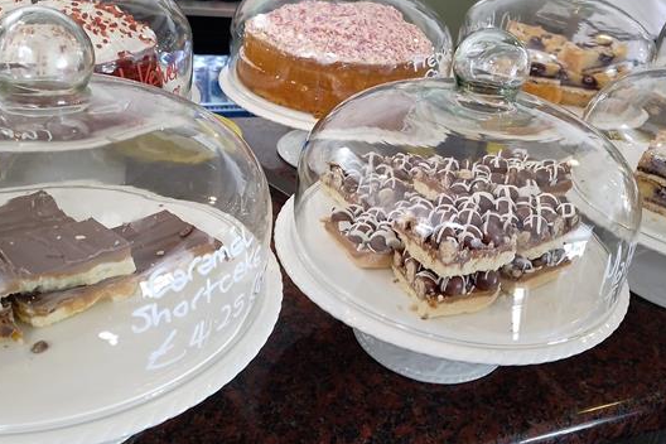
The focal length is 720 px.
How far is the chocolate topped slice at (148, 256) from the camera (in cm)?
97.7
